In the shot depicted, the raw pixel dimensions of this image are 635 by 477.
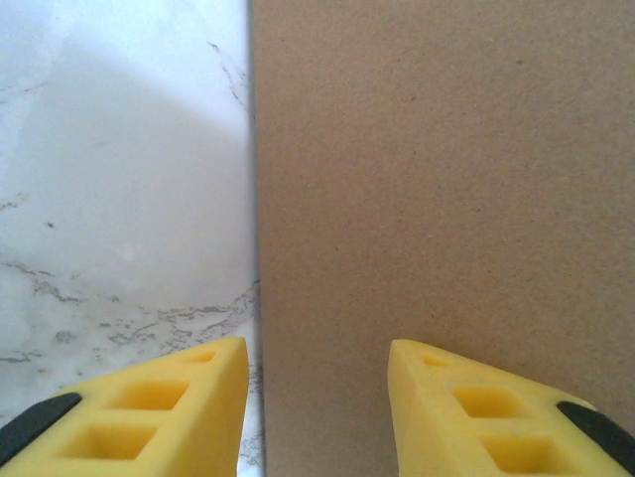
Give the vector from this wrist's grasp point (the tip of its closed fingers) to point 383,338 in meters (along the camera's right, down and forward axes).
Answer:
(0.018, -0.001, 0.013)

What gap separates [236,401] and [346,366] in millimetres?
42

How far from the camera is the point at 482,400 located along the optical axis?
0.071m

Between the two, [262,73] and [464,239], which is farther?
[262,73]

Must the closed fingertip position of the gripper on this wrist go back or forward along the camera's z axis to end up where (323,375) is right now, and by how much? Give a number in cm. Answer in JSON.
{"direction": "forward", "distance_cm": 2.7}

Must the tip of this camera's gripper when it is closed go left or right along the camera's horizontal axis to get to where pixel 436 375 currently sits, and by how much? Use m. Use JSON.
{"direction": "right", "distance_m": 0.021}

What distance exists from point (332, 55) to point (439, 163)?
0.049 metres

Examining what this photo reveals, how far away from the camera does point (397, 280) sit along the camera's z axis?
4.10 inches

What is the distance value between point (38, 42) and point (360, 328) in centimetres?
11.0

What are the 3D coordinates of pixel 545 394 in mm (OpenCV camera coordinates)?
(39, 27, 66)

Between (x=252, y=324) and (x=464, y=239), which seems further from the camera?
(x=252, y=324)

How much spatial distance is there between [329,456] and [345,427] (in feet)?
0.044

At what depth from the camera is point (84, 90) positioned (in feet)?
0.326

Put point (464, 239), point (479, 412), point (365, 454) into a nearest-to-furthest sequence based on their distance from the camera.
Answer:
point (479, 412), point (464, 239), point (365, 454)

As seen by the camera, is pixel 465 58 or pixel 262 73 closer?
pixel 465 58

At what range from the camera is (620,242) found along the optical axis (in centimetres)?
7.7

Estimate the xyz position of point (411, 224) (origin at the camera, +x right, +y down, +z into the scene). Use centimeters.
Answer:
(2.5, -0.3, 10.1)

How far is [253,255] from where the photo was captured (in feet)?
0.438

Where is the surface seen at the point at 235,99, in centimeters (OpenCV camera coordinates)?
(-2.7, -4.6, 12.9)

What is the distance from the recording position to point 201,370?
7.3 centimetres

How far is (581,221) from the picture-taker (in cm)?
8.0

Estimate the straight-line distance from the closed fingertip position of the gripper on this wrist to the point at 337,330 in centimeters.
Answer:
2.3

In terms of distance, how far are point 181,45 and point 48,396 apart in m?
0.102

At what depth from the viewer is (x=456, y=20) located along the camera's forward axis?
0.089m

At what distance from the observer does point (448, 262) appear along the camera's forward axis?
9.6cm

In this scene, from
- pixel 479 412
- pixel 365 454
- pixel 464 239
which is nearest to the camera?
pixel 479 412
